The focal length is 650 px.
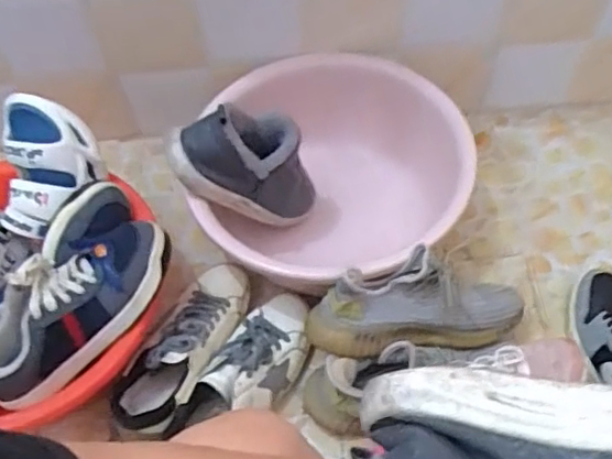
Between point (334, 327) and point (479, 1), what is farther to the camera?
point (479, 1)

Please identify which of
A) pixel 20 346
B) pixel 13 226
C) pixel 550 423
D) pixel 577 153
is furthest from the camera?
pixel 577 153

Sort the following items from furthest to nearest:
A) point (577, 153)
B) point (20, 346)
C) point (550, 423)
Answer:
point (577, 153)
point (20, 346)
point (550, 423)

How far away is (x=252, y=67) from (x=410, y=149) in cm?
26.3

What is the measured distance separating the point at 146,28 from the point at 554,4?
1.864 feet

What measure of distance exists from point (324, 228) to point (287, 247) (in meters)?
0.06

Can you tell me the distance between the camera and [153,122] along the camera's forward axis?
1034mm

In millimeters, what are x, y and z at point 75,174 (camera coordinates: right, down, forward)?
(-280, -64, 808)

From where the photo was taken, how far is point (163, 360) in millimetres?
780

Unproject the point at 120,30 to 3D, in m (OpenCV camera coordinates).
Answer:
(-0.249, -0.265, 0.906)

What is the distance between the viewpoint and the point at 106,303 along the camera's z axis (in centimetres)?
72.6

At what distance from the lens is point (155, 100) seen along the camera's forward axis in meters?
0.99

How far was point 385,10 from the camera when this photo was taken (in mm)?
929

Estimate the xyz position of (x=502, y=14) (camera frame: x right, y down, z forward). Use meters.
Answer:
(0.281, -0.303, 0.945)

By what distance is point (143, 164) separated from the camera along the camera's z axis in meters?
1.04

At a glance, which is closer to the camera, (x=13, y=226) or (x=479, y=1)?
(x=13, y=226)

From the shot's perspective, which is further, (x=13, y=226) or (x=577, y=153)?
(x=577, y=153)

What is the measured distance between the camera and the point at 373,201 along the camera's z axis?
1.03 m

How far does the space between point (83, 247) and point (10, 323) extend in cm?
11.8

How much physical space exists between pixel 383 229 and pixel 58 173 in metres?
0.49

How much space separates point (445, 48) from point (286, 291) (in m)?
0.44

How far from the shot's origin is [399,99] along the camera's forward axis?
95.2cm

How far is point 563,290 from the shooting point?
0.91 metres
